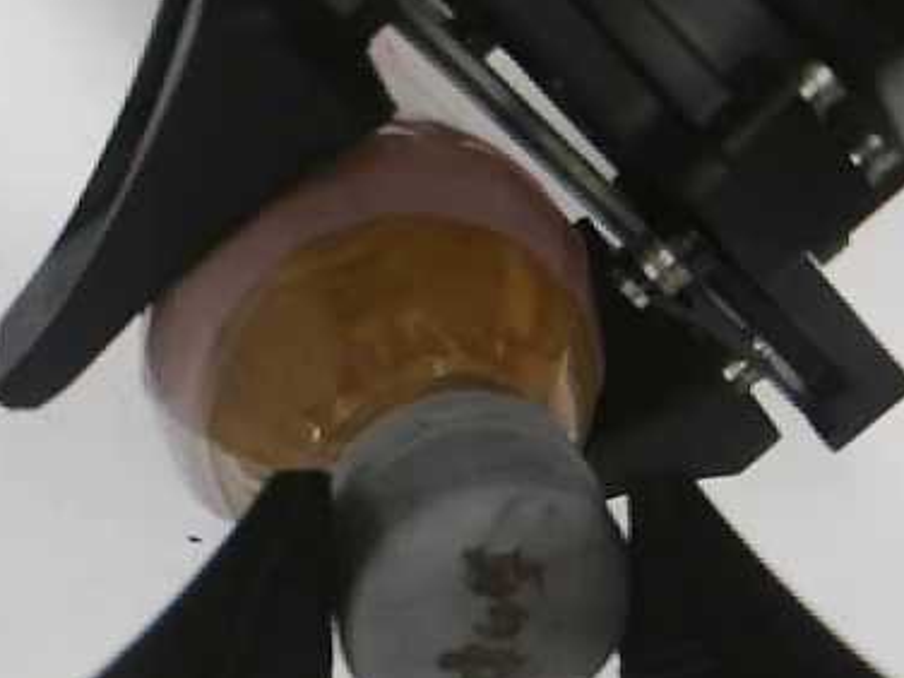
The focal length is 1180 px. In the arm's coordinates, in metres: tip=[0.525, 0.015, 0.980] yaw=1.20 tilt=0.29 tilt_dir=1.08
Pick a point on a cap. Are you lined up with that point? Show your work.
Cap: pixel (484, 595)
Where the gripper would land: (485, 569)
Error right in the image ≈ -0.005 m
Error up in the image ≈ 0.009 m (measured in the arm's xy plane; from this camera angle, the point appears below the landing spot)
Image right, in the arm's axes = (cos(yaw), sin(yaw)) = (cos(1.20), sin(1.20)) = (0.362, 0.932)
Image up, in the arm's axes = (-sin(yaw), cos(yaw)) = (-0.932, 0.362)
Move = error right * image right + error up * image up = -0.005 * (0.362, 0.932) + 0.009 * (-0.932, 0.362) = (-0.010, -0.001) m
Goal = tip + move = (0.525, 0.015) + (-0.010, -0.001) = (0.515, 0.014) m
Distance to move = sqrt((-0.010)^2 + (-0.001)^2) = 0.010 m
Lined up (within 0.02 m)? 0.010 < 0.02, so yes
